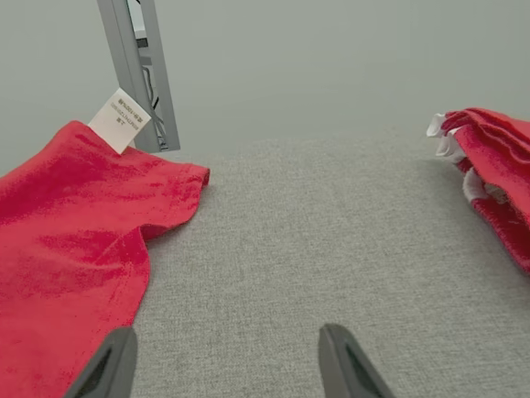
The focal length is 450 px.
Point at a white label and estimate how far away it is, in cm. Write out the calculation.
Pixel: (117, 122)
Edges: (103, 139), (135, 102)
Apparent span = √((135 - 103)² + (139 - 102)²) = 49 px
Actual span ≈ 3.0 cm
Distance = focal length × actual span / apparent span = 450 × 3.0 / 49 = 27.6 cm
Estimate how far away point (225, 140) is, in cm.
68.6
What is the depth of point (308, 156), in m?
0.34
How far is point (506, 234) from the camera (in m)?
0.21
